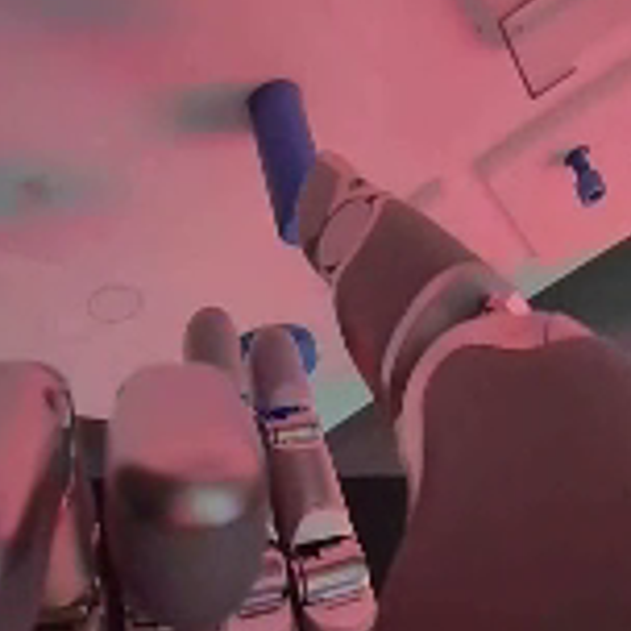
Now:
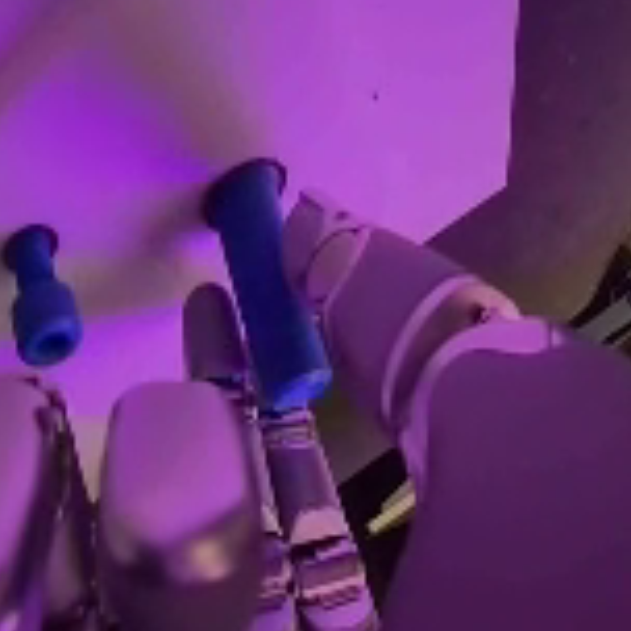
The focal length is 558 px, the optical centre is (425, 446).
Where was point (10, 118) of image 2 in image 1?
[596, 100]
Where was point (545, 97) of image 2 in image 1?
out of view
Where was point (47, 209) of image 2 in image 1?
[588, 139]
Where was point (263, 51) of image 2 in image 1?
out of view
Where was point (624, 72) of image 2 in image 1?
out of view
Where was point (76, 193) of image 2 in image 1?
[600, 134]
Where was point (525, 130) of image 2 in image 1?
out of view
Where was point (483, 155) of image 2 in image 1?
out of view
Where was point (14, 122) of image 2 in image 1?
[597, 102]
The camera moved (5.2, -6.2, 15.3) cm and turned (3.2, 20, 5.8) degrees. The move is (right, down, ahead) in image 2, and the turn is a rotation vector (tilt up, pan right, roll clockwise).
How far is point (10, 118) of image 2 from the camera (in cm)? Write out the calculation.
Match in image 1: (596, 100)
Lens distortion: too large to triangulate
Depth by eye ~ 7.2 cm
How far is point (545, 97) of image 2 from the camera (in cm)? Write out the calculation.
Match in image 1: out of view, so can't triangulate
Depth by eye ~ 18.9 cm
